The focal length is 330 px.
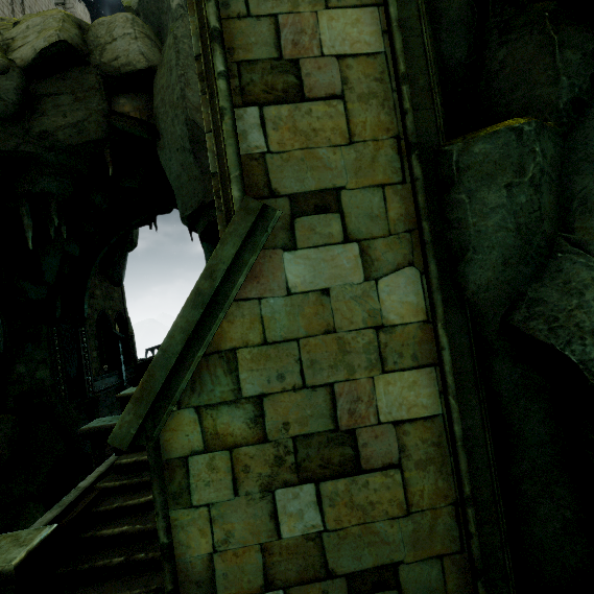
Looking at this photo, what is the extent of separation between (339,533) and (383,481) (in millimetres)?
574

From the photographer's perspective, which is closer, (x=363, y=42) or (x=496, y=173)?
(x=496, y=173)

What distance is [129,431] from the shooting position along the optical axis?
260 centimetres

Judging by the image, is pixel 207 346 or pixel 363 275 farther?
pixel 363 275

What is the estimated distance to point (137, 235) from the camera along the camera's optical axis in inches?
1235

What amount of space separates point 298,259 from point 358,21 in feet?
7.33

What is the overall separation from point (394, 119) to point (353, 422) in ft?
8.91

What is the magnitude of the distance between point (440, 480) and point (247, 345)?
6.76ft

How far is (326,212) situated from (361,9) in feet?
6.19

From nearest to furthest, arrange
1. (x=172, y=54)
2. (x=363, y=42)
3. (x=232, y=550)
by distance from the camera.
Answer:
(x=232, y=550), (x=363, y=42), (x=172, y=54)

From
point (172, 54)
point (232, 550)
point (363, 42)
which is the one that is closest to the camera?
point (232, 550)

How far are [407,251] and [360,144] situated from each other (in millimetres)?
1037

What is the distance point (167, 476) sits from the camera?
2687mm

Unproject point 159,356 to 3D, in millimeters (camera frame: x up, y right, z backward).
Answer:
(-486, -1118, -2664)

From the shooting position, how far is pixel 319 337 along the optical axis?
2885 millimetres

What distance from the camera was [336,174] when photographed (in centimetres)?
300

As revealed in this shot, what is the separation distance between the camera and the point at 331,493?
2.80 metres

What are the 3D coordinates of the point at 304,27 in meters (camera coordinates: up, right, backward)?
(2.39, 0.06, -3.07)

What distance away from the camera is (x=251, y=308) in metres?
2.85

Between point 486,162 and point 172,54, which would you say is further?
point 172,54

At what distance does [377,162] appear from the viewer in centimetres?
304

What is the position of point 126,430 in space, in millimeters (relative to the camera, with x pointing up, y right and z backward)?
(-1069, -1360, -2598)

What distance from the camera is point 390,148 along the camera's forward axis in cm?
306
